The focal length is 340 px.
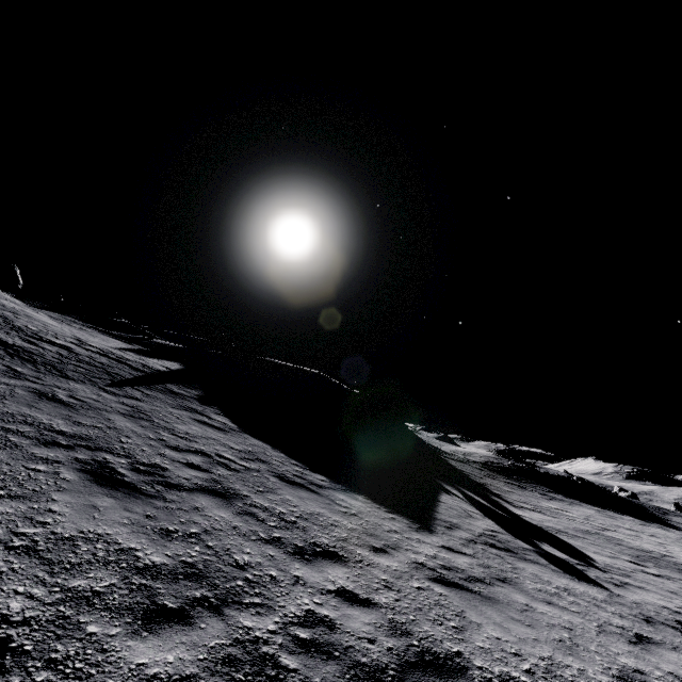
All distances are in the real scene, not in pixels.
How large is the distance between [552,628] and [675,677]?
1.68 meters

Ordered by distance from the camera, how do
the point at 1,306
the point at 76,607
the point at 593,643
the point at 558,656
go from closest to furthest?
1. the point at 76,607
2. the point at 558,656
3. the point at 593,643
4. the point at 1,306

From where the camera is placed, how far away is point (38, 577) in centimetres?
303

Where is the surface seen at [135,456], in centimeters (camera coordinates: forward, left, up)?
(643, 387, -218)

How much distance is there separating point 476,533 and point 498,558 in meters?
1.85

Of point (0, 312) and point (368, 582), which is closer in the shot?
point (368, 582)

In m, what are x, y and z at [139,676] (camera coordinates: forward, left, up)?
(2.49, 1.47, -2.45)

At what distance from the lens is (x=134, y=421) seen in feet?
27.8

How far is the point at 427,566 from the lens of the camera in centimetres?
625

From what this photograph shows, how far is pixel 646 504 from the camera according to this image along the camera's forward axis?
142ft

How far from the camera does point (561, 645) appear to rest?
4.91 meters

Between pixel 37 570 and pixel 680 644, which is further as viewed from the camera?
pixel 680 644

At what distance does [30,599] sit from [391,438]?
27473 mm

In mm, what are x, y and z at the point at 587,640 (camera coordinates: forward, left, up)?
(5289, -3826, -4653)

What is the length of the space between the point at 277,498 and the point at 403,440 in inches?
959

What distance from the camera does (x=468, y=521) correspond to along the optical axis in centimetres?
1094

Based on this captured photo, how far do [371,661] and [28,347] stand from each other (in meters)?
14.6

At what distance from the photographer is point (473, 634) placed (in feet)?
14.6

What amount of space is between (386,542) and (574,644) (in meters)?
3.12

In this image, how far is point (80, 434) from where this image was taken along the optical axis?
649cm

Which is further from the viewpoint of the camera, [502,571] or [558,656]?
[502,571]

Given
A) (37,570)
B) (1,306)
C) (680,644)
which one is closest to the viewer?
(37,570)

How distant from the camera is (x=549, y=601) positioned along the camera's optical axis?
20.9 ft
